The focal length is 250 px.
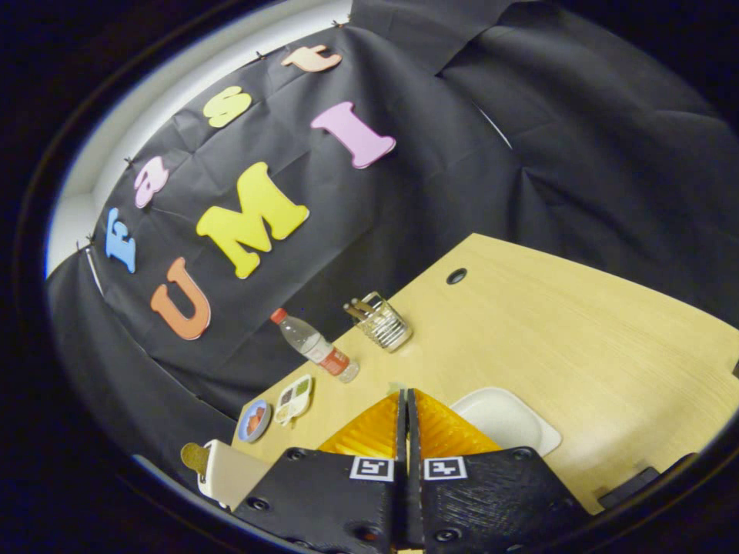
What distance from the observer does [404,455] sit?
0.069m

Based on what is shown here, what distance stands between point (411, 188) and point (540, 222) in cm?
53.9

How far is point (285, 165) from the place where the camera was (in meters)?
0.721

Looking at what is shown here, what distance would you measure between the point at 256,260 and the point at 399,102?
0.798 m

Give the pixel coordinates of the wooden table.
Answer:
(595, 338)

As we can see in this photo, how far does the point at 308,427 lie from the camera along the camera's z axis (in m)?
0.450

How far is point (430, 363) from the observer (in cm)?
39.2

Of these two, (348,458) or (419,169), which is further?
(419,169)

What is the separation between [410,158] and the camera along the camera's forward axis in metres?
0.739

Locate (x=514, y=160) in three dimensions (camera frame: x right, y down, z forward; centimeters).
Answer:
(50.3, -50.3, 69.5)

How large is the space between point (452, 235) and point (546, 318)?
60.6cm

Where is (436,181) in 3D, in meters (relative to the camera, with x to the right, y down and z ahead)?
(0.214, -0.379, 0.769)

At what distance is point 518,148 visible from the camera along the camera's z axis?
0.631m

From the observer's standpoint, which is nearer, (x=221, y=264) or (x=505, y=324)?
(x=505, y=324)

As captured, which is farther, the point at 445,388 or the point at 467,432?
the point at 445,388

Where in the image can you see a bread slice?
(193,457)

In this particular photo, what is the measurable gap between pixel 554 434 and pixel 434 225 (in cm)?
78.9

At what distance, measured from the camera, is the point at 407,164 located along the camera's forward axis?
745 mm

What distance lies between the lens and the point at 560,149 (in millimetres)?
471
